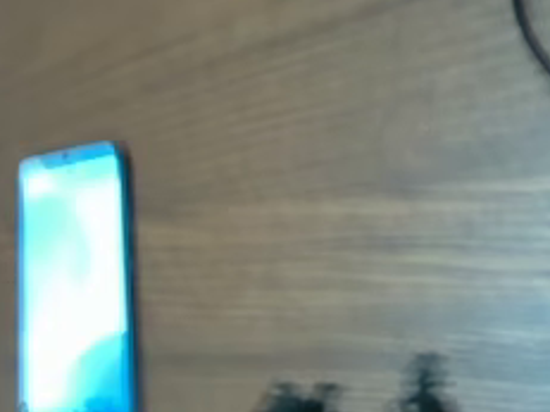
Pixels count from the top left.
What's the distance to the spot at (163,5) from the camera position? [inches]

18.0 inches

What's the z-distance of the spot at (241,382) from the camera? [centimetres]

40.5 centimetres

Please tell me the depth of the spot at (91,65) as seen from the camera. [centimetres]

47.8 centimetres

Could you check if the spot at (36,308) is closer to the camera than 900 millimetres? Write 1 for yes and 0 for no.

1

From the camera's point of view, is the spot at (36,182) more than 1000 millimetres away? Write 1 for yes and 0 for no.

0

